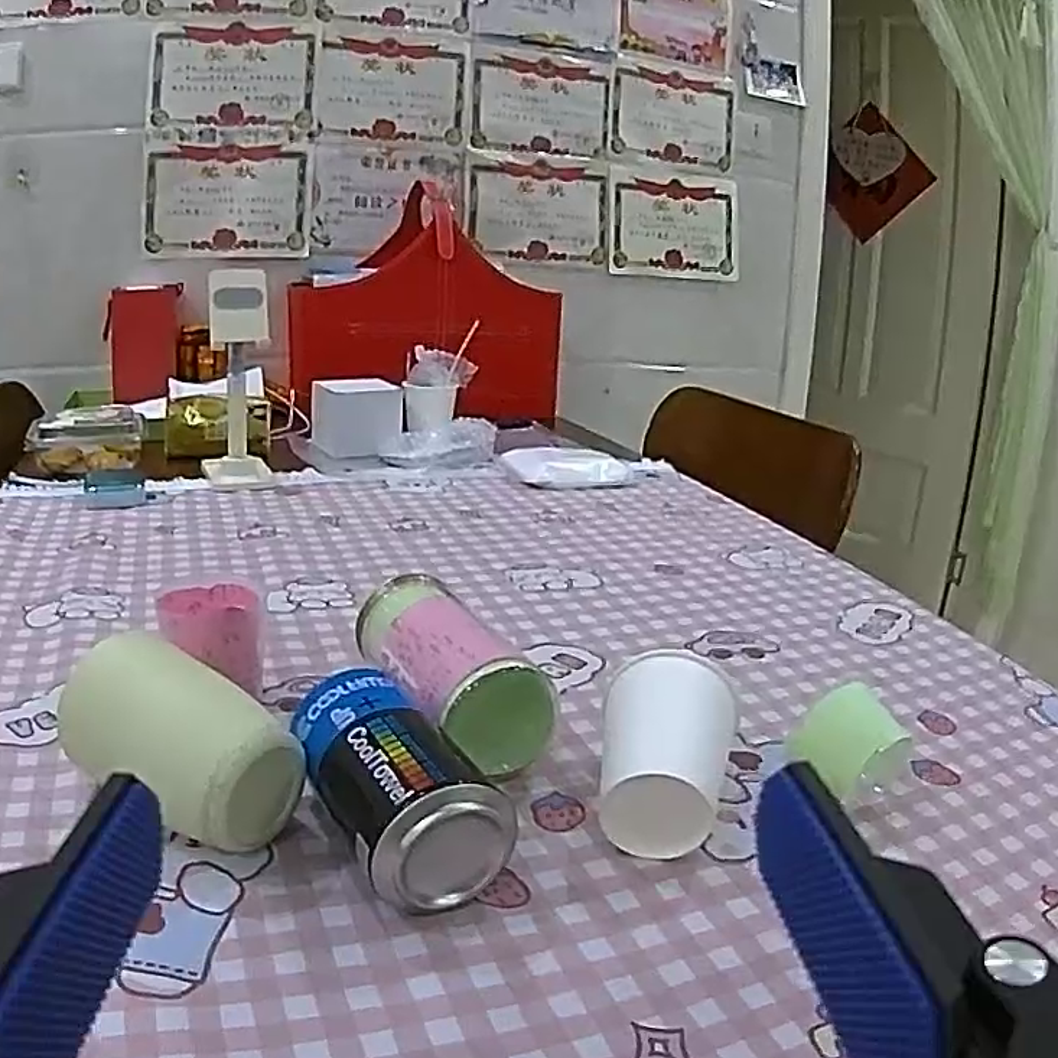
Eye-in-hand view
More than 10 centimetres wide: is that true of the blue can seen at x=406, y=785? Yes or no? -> No.
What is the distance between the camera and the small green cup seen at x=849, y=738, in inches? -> 16.2 inches.
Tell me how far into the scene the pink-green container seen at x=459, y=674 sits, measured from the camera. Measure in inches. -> 17.1 inches.
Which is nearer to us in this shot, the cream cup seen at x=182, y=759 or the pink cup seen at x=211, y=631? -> The cream cup.
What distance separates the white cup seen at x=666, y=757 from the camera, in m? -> 0.381 metres.
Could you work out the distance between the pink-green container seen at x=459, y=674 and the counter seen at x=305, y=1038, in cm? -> 19.9 centimetres.
